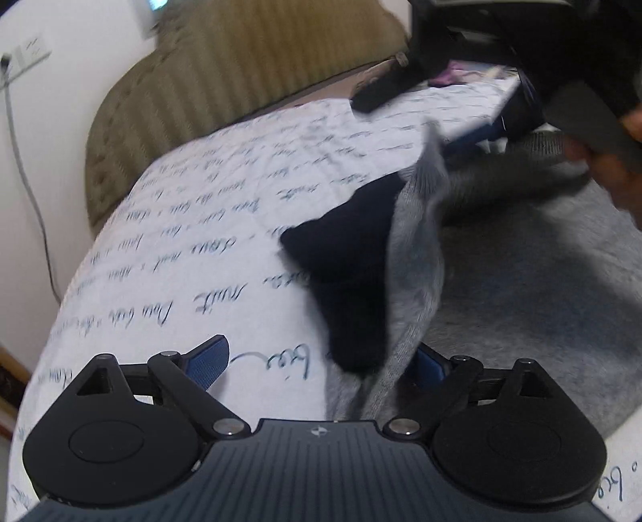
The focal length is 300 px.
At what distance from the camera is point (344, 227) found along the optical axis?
22.9 centimetres

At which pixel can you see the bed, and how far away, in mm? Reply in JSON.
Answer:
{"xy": [193, 249], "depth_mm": 287}

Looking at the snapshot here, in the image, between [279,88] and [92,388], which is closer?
[92,388]

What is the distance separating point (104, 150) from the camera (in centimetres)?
57.8

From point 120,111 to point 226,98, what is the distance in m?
0.344

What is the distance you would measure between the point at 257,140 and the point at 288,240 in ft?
1.158

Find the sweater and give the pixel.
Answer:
(417, 257)

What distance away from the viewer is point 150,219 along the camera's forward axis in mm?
370

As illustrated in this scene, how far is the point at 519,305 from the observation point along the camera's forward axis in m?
0.156

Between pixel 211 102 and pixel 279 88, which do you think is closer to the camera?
pixel 211 102

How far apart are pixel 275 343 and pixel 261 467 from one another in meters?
0.140

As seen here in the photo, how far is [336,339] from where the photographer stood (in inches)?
6.46

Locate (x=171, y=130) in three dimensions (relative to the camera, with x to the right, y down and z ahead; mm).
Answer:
(-410, -389, 706)

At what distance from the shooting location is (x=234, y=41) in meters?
0.737

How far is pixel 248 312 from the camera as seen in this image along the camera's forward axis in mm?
211

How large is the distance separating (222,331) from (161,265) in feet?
0.424

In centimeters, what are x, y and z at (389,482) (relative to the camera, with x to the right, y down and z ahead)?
(1.3, 4.0, 4.4)

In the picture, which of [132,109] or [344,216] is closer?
[344,216]

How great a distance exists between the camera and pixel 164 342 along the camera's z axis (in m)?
0.204
